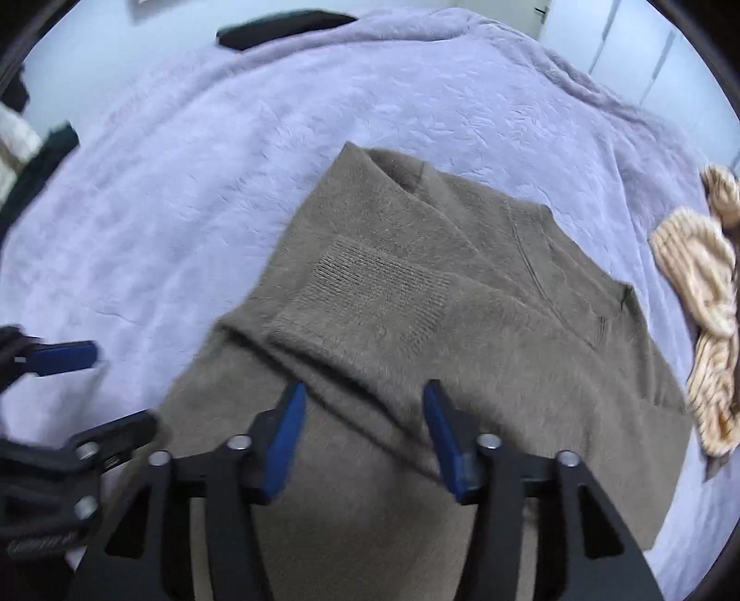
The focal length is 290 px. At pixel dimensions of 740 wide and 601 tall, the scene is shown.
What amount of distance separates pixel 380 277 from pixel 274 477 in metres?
0.132

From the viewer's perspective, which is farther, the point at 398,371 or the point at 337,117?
the point at 337,117

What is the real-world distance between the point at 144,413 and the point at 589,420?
0.961ft

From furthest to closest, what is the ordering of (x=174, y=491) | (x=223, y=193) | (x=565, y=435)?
(x=223, y=193) > (x=565, y=435) > (x=174, y=491)

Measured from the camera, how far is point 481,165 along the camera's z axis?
23.7cm

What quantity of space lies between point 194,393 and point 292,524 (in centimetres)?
9.7

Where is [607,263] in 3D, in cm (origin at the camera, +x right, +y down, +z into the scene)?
(25.2, -5.6, 21.4)

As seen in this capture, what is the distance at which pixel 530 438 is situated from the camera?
14.4 centimetres

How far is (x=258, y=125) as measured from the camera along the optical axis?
234 mm

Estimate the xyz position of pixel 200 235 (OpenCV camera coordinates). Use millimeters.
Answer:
(-130, -64, 189)

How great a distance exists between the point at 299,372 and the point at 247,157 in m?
0.204

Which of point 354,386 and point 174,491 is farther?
point 354,386

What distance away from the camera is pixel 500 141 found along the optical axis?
0.254m

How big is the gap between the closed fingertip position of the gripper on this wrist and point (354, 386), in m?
0.024

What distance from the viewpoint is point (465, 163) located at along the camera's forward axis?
0.236 metres

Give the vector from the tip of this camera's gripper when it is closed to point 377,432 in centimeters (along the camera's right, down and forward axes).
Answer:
(0.5, 2.6, 1.6)

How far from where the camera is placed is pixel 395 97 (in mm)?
266

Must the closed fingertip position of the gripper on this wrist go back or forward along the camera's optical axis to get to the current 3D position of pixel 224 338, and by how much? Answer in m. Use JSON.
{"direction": "forward", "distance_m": 0.035}

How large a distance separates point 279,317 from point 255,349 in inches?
1.04

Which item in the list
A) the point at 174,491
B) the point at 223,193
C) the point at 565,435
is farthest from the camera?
the point at 223,193

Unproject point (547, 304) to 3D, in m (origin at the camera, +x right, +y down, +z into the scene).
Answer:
(0.140, -0.010, 0.190)

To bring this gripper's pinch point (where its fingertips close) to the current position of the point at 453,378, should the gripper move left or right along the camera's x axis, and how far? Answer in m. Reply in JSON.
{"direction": "right", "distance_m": 0.048}

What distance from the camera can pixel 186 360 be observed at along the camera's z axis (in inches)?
6.24

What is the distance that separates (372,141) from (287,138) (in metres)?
0.082

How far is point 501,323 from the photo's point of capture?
17.0cm

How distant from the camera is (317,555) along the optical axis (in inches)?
4.69

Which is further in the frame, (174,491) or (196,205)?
(196,205)
